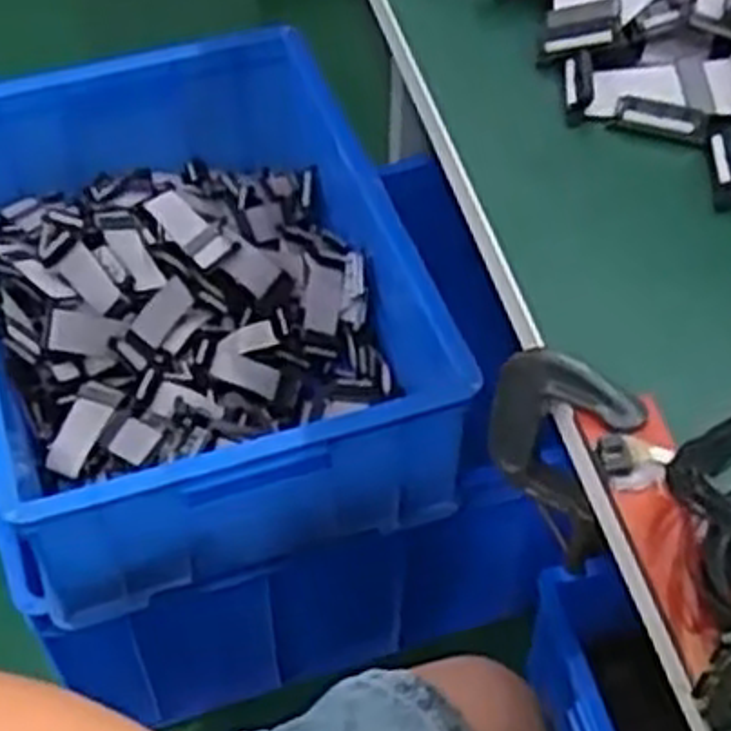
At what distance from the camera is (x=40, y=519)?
0.782m

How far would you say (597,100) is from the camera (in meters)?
0.571

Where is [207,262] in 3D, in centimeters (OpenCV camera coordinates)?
(-13.9, -9.1, 103.2)

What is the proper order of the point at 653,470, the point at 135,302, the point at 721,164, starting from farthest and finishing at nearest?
the point at 135,302, the point at 721,164, the point at 653,470

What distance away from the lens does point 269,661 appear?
1.118m

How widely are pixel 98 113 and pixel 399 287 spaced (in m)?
0.332

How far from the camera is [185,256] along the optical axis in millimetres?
1028

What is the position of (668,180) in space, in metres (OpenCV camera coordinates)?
(0.141, -0.086, 0.551)

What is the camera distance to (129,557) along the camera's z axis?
0.867 m

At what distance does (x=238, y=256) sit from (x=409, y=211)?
248 millimetres

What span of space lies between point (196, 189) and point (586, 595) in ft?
1.706

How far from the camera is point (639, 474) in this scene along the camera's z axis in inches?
16.77

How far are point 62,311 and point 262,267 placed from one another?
0.610 ft

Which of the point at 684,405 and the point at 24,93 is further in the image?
the point at 24,93

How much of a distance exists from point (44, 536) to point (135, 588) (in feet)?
0.466

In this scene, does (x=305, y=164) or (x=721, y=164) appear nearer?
(x=721, y=164)

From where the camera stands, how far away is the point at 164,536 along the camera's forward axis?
845 millimetres

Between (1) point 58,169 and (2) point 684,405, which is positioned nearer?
(2) point 684,405

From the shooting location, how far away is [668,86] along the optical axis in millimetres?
576

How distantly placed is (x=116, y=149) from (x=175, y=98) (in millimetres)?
75

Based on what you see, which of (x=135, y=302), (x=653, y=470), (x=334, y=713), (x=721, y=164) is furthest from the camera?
(x=135, y=302)

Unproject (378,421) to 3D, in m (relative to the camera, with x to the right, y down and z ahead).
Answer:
(0.009, 0.040, 0.829)

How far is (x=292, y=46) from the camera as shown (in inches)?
43.80
